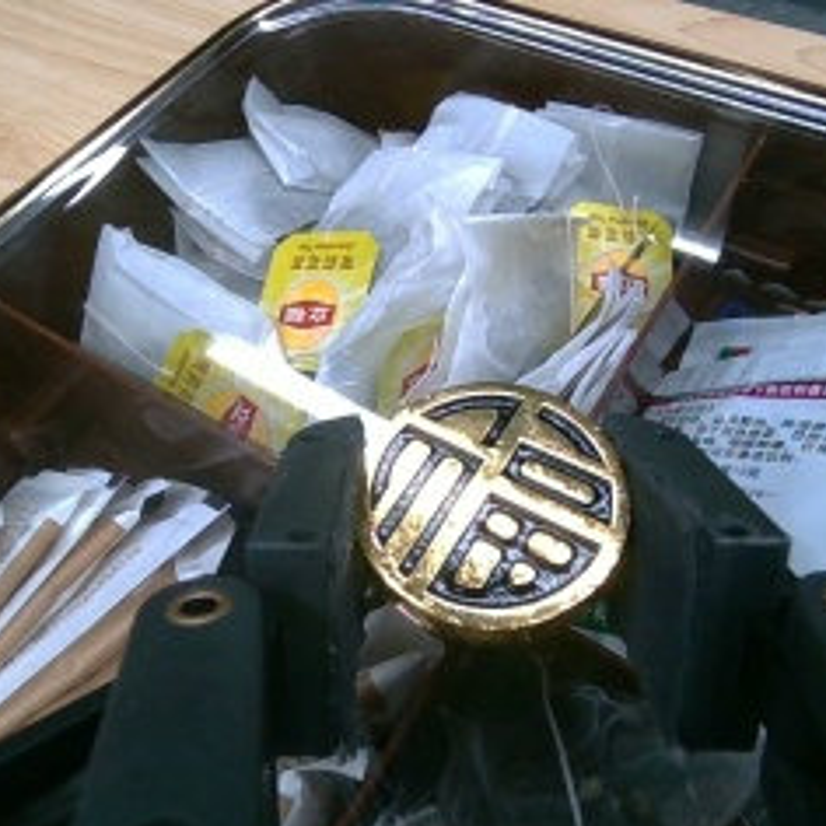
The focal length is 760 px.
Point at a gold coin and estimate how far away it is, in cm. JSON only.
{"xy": [495, 495], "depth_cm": 8.6}
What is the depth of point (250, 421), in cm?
14.9
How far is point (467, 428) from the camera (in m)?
0.091
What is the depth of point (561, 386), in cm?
13.9
